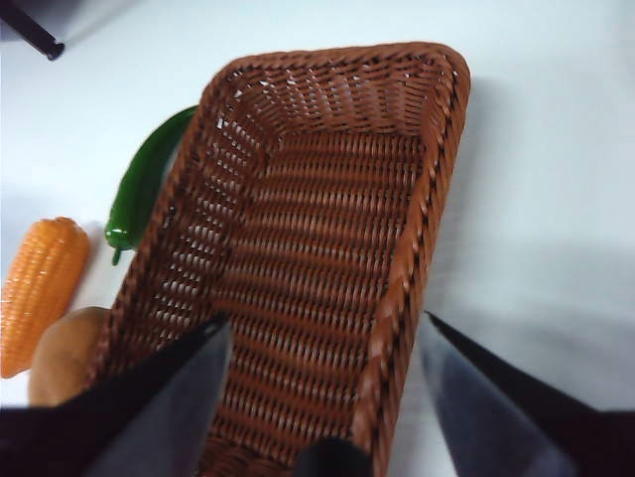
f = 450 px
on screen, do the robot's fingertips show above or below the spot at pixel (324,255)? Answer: The robot's fingertips appear below the spot at pixel (324,255) in the picture.
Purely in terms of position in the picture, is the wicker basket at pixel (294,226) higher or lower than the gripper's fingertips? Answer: In the picture, the wicker basket at pixel (294,226) appears higher than the gripper's fingertips.
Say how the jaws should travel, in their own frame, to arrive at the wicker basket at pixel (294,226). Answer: You'd move 2.3 cm to the left, 3.7 cm down and 19.9 cm forward.
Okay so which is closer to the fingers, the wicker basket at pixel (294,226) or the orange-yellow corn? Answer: The wicker basket is the nearer one.
